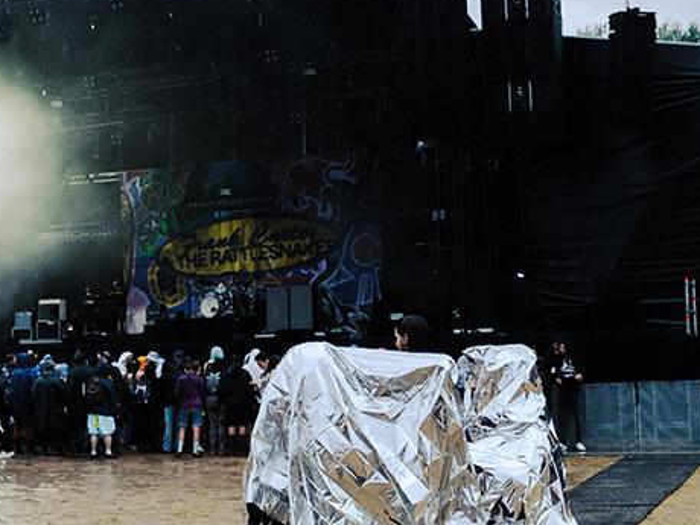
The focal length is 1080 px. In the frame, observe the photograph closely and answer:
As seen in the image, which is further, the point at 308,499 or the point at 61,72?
the point at 61,72

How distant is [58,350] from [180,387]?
5123mm

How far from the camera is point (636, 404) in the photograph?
53.4ft

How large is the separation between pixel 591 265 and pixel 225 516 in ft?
41.2

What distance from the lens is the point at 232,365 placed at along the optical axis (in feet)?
57.2

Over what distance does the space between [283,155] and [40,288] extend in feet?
24.1

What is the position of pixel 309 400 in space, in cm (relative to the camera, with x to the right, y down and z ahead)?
(-13, 43, 335)

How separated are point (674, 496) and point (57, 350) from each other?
12.9 m

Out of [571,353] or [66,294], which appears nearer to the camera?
[571,353]

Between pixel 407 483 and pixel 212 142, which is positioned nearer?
pixel 407 483

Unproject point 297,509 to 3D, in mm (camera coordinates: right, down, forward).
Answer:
(-161, 758, 3290)

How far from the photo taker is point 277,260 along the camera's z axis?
2436 centimetres

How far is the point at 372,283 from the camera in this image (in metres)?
23.3

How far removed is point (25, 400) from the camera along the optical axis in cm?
1668

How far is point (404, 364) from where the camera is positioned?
343 centimetres

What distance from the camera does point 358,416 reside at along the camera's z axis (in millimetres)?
3371

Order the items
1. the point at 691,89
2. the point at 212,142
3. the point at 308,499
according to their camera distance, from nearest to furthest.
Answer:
the point at 308,499 < the point at 691,89 < the point at 212,142

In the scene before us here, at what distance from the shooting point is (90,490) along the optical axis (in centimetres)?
1199

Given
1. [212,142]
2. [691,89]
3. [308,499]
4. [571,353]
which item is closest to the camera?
[308,499]

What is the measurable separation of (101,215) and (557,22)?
12.6 meters

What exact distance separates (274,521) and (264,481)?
5.1 inches

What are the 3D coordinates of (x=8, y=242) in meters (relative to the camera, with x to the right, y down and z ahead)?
(-8.61, -0.53, 26.48)

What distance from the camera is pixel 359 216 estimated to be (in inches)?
932
